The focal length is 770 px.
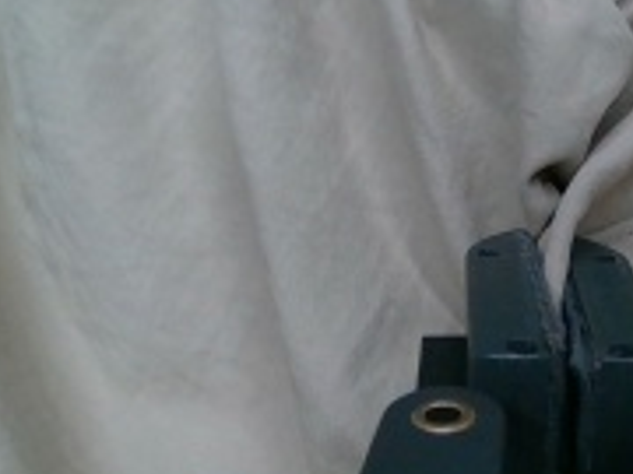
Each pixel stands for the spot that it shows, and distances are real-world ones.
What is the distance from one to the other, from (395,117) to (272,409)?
5.6 centimetres

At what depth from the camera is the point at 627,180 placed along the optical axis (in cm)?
11.1

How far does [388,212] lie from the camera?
0.422 ft

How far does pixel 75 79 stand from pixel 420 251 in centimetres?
9.1

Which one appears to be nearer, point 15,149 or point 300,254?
point 300,254

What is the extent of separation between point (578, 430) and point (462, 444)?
19 mm

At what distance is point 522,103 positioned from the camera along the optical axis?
0.116 m

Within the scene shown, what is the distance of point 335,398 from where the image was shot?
11.9 cm

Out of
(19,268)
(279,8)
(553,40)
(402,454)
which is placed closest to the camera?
(402,454)

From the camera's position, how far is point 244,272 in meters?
0.155

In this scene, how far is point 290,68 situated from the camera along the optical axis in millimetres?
140

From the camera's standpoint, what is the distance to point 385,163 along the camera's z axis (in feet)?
0.433

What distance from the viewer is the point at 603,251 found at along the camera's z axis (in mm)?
100

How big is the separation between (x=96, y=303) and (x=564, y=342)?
108 millimetres

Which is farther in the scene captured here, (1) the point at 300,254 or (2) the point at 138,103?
(2) the point at 138,103

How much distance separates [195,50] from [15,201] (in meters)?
0.053

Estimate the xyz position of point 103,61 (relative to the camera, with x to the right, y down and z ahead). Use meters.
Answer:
(-0.043, -0.037, 0.176)

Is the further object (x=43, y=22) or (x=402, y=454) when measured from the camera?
(x=43, y=22)

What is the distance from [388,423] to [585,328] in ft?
0.086

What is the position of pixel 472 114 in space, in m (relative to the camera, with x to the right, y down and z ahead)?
(0.026, -0.020, 0.124)

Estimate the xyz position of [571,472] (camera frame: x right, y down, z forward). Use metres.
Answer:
(0.027, 0.026, 0.078)

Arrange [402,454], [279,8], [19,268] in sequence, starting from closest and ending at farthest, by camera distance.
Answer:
[402,454]
[279,8]
[19,268]

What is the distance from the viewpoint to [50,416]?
15.3 centimetres
